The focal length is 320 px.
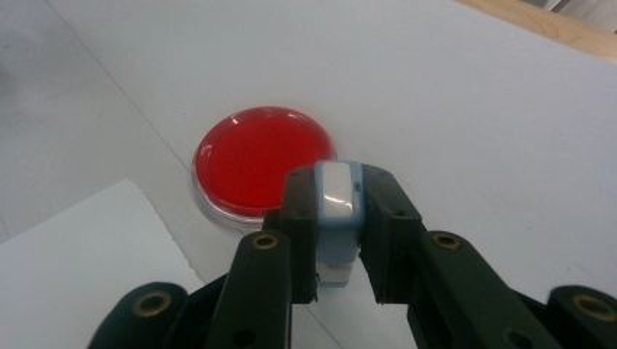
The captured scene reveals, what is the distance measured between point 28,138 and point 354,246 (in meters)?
0.230

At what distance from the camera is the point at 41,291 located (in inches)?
5.78

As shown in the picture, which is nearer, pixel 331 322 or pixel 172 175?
pixel 331 322

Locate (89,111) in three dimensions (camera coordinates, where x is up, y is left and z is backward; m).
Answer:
(0.044, 0.153, -0.220)

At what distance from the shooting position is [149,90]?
233mm

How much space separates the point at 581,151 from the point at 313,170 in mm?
193

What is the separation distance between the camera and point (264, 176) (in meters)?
0.170

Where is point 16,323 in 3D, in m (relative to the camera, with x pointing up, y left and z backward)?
(-0.066, 0.128, -0.139)

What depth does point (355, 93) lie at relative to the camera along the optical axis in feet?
0.749

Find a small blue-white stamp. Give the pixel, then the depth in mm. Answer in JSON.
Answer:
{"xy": [336, 199], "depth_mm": 91}

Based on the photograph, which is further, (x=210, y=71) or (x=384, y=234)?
(x=210, y=71)

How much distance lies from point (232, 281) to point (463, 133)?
19.2 centimetres

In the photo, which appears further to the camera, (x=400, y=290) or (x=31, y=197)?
(x=31, y=197)

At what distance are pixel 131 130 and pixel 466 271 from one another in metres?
0.214

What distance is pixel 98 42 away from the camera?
0.887ft

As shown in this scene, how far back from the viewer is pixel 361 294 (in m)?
0.145

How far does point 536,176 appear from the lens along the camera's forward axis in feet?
0.603

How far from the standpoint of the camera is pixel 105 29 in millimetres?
283
